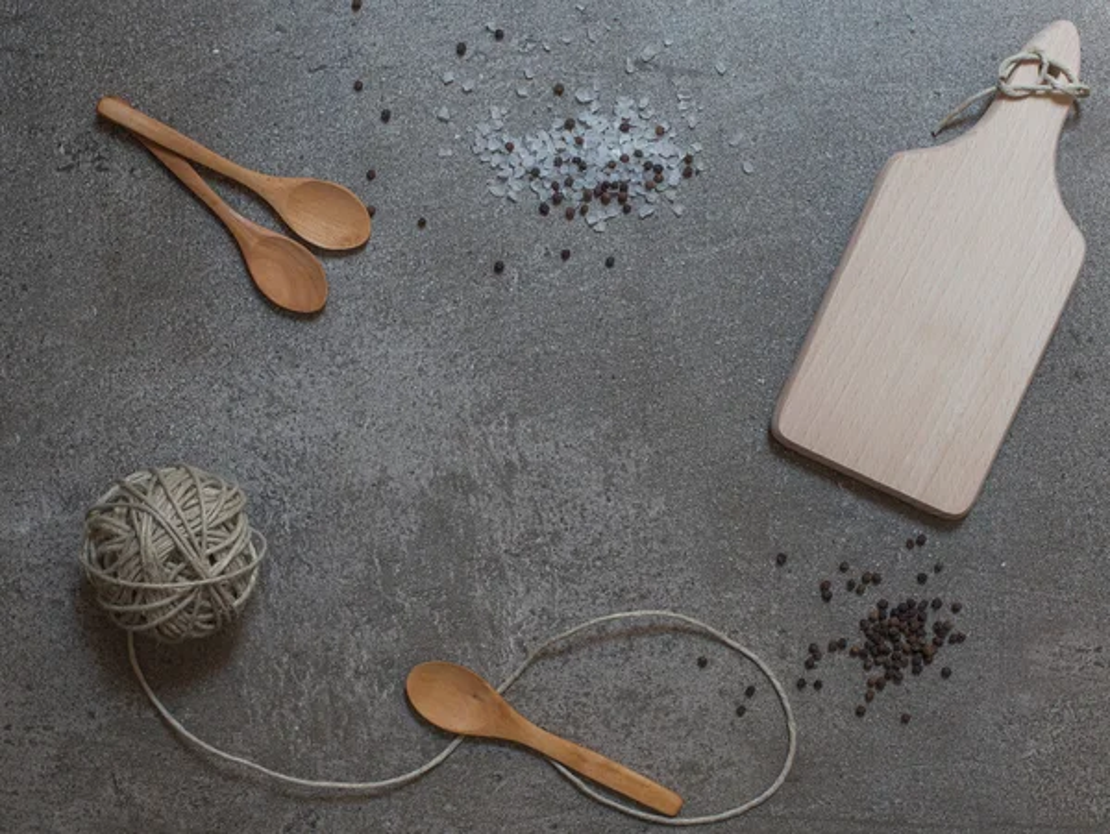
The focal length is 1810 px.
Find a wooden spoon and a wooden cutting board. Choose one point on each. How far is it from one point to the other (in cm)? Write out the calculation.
Wooden spoon: at (505, 723), depth ≈ 78.6 cm
Wooden cutting board: at (944, 306), depth ≈ 79.9 cm
Offset in the image plane ≈ 26.5 cm
Depth offset = 79.9 - 78.6 = 1.3 cm
Distance = sqrt(offset in the image plane^2 + depth offset^2) = sqrt(26.5^2 + 1.3^2) = 26.5 cm
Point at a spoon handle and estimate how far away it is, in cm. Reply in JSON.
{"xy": [176, 141], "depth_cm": 78.0}
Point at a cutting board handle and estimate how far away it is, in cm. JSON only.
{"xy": [1033, 110], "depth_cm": 79.7}
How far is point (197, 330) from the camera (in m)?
0.789
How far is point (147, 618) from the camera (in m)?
0.733
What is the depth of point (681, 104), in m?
0.807
